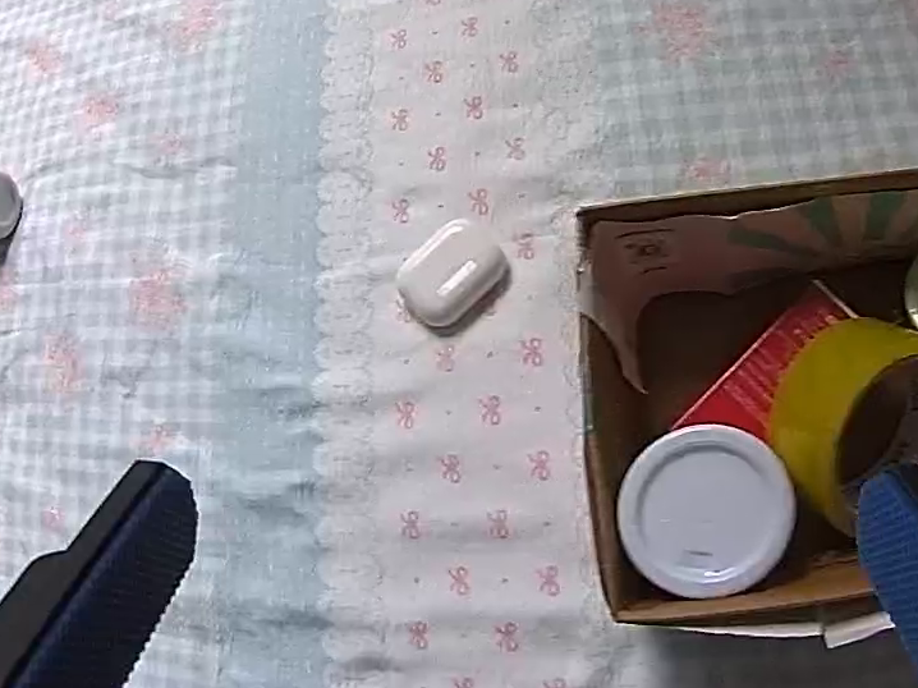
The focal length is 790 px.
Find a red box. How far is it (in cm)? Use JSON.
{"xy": [744, 375], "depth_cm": 33.5}
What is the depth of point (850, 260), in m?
0.36
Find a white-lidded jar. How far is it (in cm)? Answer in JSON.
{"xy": [702, 505], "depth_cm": 27.3}
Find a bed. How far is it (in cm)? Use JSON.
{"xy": [393, 14], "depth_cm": 48.7}
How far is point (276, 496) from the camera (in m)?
0.40
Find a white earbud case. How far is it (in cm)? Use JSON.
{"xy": [450, 270], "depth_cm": 41.1}
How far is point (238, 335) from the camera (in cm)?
43.9
